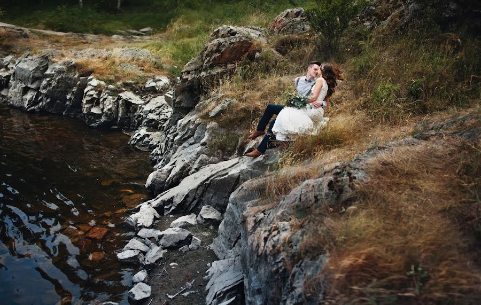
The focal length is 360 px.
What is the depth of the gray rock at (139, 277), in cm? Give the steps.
Endpoints: (132, 279), (147, 274)
Real span ≈ 28.3 cm
Span in the image = √((147 - 132)² + (279 - 274)²) = 16 px
Distance from the camera = focal length · real span / span in the image = 360 · 28.3 / 16 = 636.8 cm
